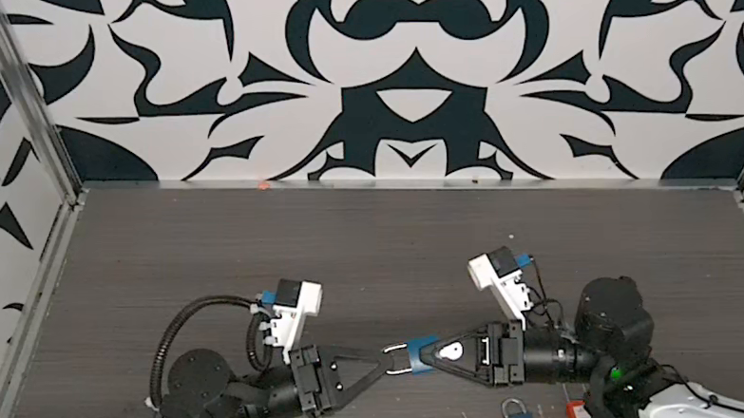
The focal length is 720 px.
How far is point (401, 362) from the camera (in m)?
0.76
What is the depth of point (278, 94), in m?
1.14
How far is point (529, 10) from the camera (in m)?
1.04
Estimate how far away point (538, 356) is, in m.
0.73
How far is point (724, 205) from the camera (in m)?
1.24
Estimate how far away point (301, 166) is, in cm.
126.5
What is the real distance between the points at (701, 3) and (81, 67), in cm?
92.7
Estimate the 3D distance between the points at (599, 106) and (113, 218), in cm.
84.2
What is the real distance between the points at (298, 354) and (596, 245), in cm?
66.1
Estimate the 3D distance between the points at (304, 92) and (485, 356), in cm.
59.1
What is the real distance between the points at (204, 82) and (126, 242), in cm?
30.1
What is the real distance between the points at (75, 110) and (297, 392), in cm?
72.3
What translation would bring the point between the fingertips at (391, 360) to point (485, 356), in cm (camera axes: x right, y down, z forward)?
9.5, -0.7, -2.0
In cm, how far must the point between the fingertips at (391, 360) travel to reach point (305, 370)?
10.0
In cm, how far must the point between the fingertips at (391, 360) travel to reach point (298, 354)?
10.5
